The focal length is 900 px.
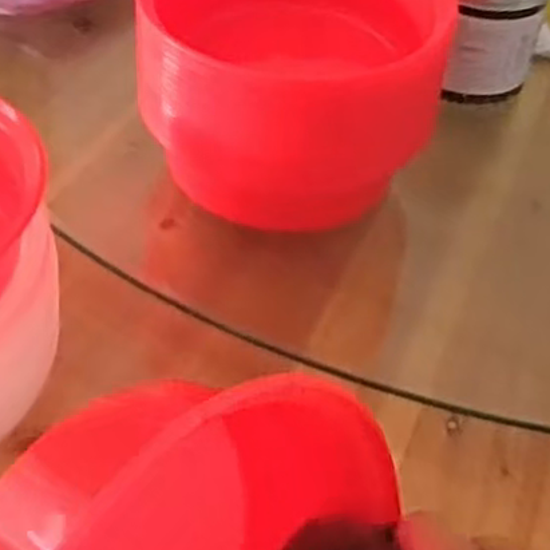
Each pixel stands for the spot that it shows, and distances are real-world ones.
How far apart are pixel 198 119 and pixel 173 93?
20 mm

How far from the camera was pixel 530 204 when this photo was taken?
0.585 meters

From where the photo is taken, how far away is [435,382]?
1.604 ft

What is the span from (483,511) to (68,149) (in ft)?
1.093

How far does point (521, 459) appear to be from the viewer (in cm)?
47.0

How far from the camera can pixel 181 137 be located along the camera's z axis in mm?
489

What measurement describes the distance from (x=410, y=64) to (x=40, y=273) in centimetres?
22.5

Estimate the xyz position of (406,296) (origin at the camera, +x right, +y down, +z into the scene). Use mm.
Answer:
(74, 10, 534)

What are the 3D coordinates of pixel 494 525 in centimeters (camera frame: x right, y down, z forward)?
(9.7, 11.0, 44.2)

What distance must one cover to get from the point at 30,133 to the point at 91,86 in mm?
244

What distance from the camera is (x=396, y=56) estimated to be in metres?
0.484

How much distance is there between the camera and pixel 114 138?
1.979 feet

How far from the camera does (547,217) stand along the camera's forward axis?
1.893ft

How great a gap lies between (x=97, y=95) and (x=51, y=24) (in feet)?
0.345

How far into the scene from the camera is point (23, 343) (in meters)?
0.430

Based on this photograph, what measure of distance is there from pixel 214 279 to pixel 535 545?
212 mm

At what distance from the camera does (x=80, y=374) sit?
1.581ft

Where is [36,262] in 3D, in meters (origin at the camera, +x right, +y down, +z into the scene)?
(-0.115, -0.006, 0.429)
